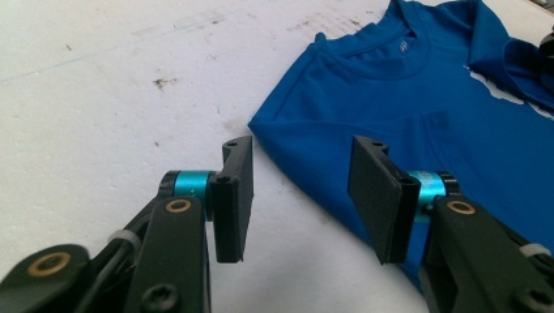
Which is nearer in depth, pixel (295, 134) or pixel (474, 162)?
Pixel (295, 134).
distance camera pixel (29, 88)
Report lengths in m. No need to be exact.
0.14 metres.
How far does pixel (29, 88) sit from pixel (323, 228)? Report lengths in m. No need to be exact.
0.16 metres.
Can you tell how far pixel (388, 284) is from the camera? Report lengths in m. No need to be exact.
0.12 metres.
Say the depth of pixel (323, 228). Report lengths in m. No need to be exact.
0.13 metres.
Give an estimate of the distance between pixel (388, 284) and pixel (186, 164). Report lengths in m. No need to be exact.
0.11 metres.
